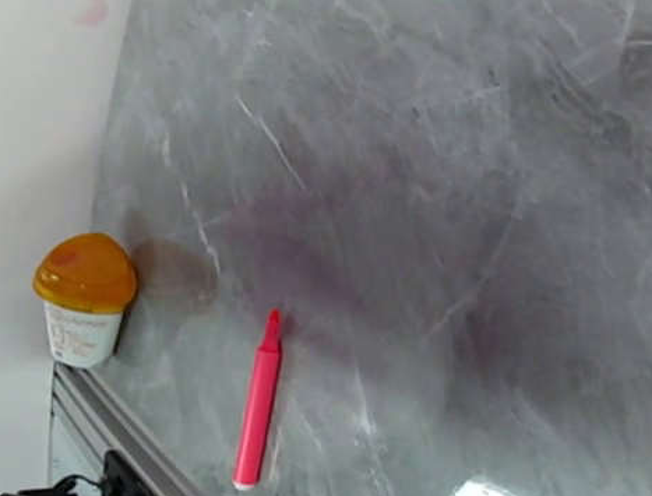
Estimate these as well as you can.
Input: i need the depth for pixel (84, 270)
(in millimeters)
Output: Approximately 491 mm.
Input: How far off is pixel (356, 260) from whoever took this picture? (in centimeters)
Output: Approximately 32.9 cm.
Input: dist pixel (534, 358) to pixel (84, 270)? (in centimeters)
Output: Approximately 39.2 cm.
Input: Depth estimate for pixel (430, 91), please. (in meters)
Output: Approximately 0.298 m.
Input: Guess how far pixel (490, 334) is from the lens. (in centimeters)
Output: Approximately 26.1 cm.
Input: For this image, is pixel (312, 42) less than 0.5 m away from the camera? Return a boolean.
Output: True
